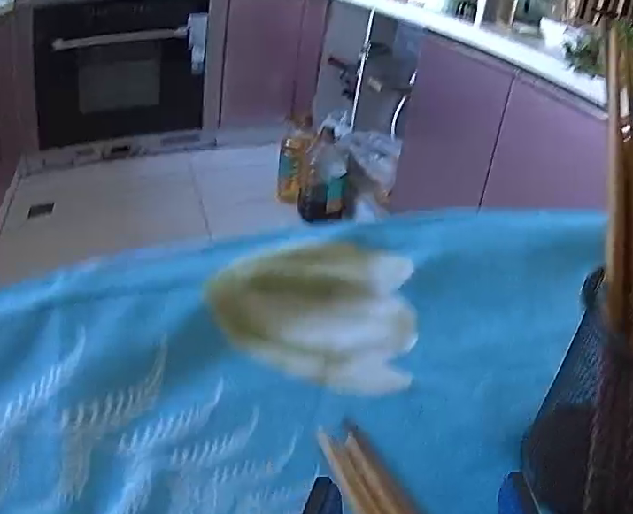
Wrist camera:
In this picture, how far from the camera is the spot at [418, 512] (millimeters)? Somewhere near 209 mm.
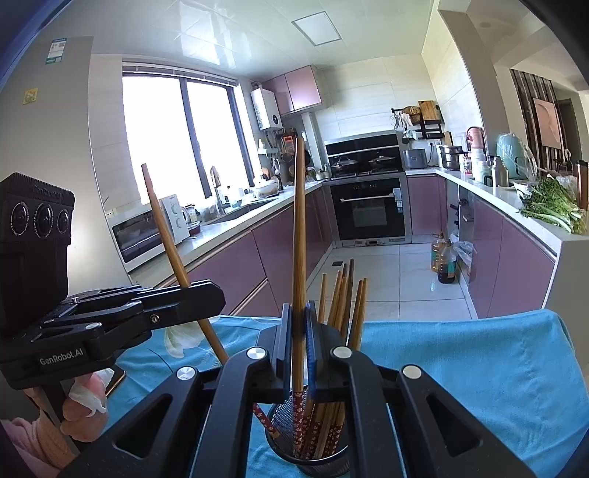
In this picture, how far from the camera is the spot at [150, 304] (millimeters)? Somewhere near 96 mm.
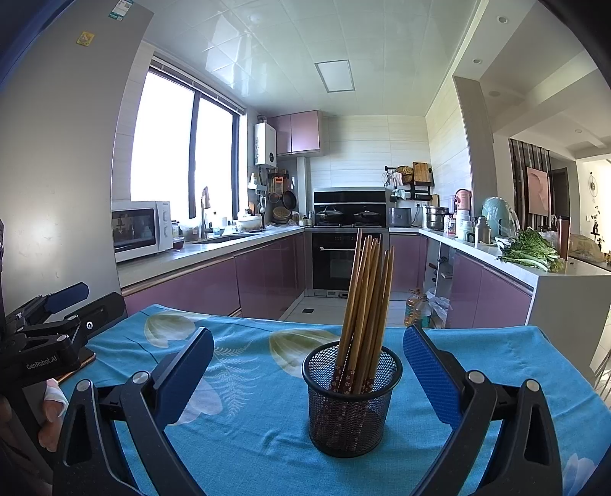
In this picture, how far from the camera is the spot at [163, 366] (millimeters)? Somewhere near 75 mm.
